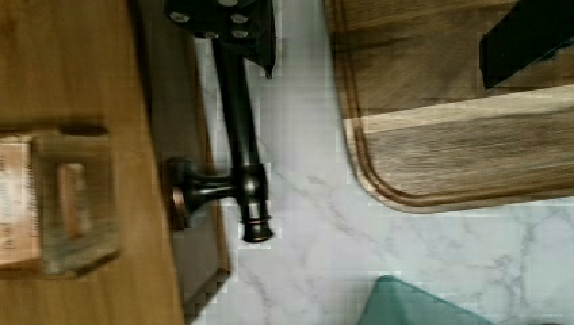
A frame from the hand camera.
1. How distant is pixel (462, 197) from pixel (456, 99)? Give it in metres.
about 0.082 metres
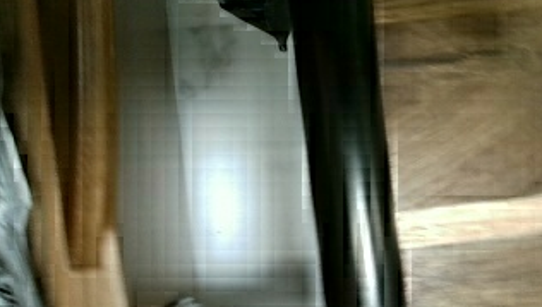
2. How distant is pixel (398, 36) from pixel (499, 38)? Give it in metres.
about 0.040 metres
